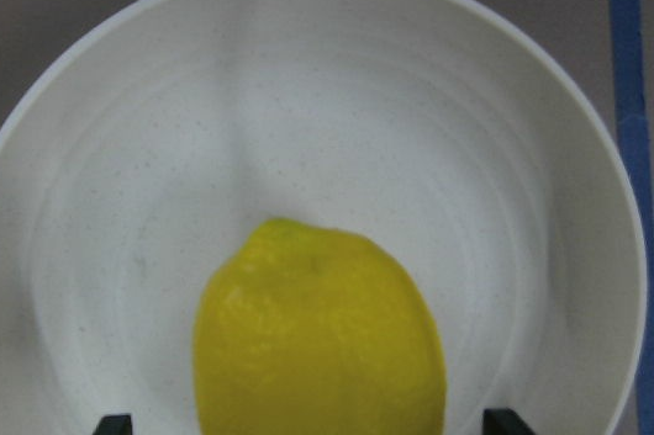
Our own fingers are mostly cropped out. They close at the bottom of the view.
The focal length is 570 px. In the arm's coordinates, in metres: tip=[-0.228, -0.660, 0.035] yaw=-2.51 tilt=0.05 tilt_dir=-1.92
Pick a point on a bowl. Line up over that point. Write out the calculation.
Bowl: pixel (348, 95)
Going straight down, the gripper lands at: (303, 424)
Gap right in the image ~ 0.017 m
Gap up in the image ~ 0.093 m
Image right, in the arm's axes = (cos(yaw), sin(yaw)) = (cos(-2.51), sin(-2.51)) = (-0.807, -0.590)
Image up, in the arm's axes = (-sin(yaw), cos(yaw)) = (0.590, -0.807)
Move = gap right * image right + gap up * image up = 0.017 * (-0.807, -0.590) + 0.093 * (0.590, -0.807) = (0.041, -0.085) m
Target = tip + move = (-0.228, -0.660) + (0.041, -0.085) = (-0.187, -0.745) m
Distance to move = sqrt(0.041**2 + (-0.085)**2) = 0.094 m
Lined up before moving (within 0.02 m)? 0.094 >= 0.02, so no
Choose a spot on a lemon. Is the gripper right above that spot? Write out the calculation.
Lemon: pixel (321, 371)
Going straight down, the gripper lands at: (303, 424)
Gap right in the image ~ 0.001 m
Gap up in the image ~ 0.025 m
Image right, in the arm's axes = (cos(yaw), sin(yaw)) = (cos(-2.51), sin(-2.51)) = (-0.807, -0.590)
Image up, in the arm's axes = (-sin(yaw), cos(yaw)) = (0.590, -0.807)
Move = gap right * image right + gap up * image up = 0.001 * (-0.807, -0.590) + 0.025 * (0.590, -0.807) = (0.014, -0.021) m
Target = tip + move = (-0.228, -0.660) + (0.014, -0.021) = (-0.214, -0.681) m
Distance to move = sqrt(0.014**2 + (-0.021)**2) = 0.025 m
Lined up (within 0.02 m)? 0.025 >= 0.02, so no
